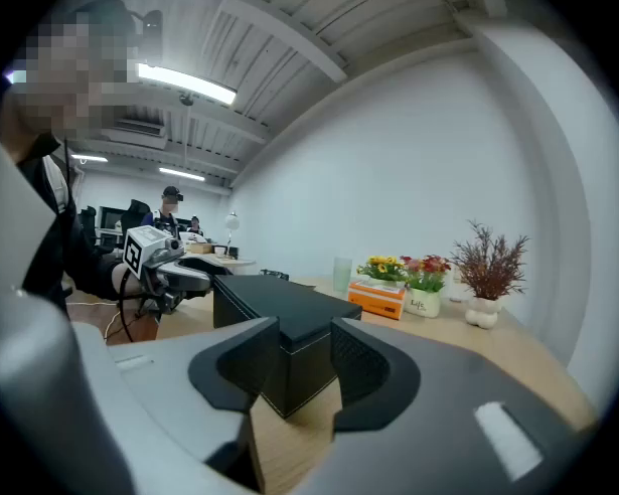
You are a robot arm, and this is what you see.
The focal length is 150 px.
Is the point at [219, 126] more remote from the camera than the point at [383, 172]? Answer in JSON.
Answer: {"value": true}
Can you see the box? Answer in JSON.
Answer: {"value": true}
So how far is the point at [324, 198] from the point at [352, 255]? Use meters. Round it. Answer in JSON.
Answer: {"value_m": 0.6}
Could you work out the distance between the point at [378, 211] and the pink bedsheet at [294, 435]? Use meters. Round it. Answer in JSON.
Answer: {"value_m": null}
